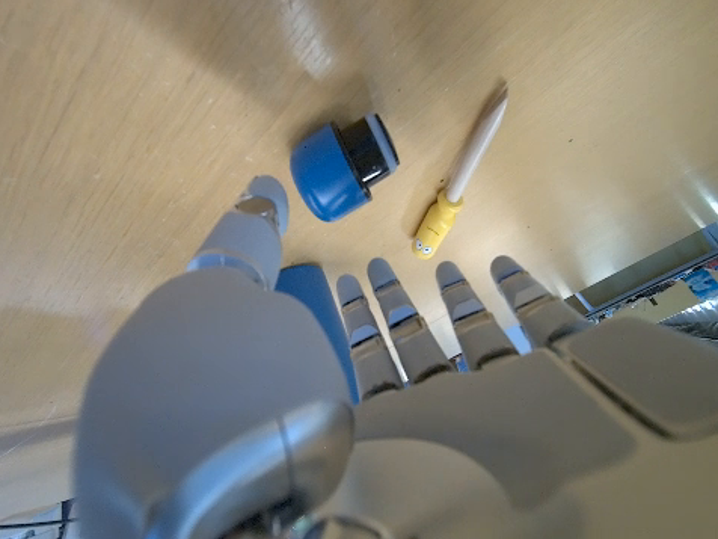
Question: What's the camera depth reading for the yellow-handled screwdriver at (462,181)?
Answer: ~0.266 metres

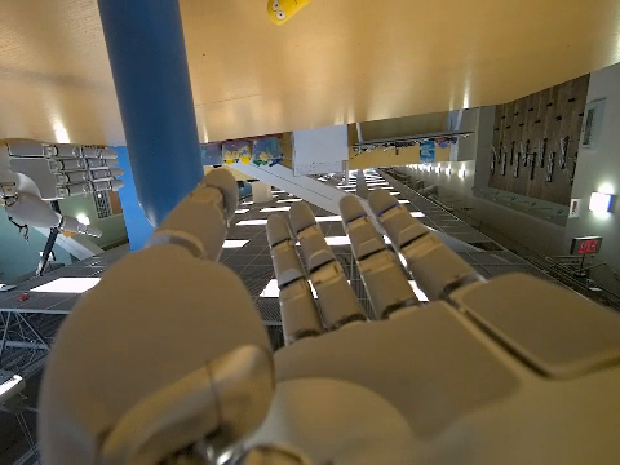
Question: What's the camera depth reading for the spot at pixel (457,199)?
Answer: ~7.304 metres

